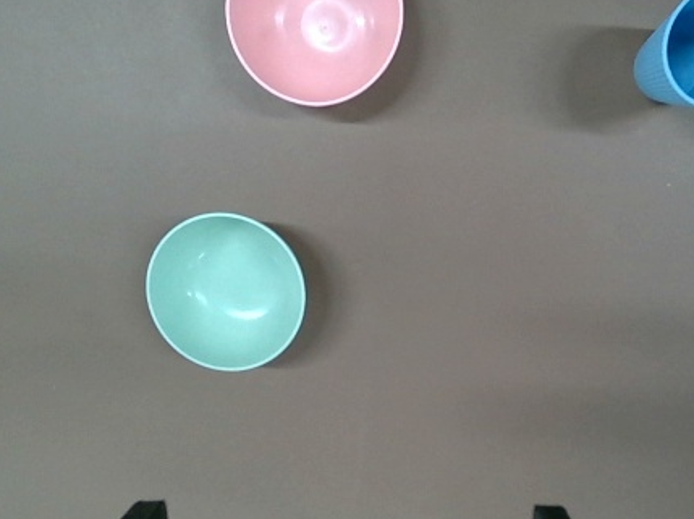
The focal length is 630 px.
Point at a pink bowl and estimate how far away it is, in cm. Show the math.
Pixel: (316, 2)
Endpoints: (227, 10), (402, 10)
Size in the image = 402 - 227 = 175 px
True size: about 13.4 cm
Depth = focal length * true size / size in the image = 630 * 13.4 / 175 = 48.2 cm
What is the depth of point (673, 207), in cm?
53.7
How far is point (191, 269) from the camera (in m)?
0.563
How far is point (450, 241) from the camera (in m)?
0.555
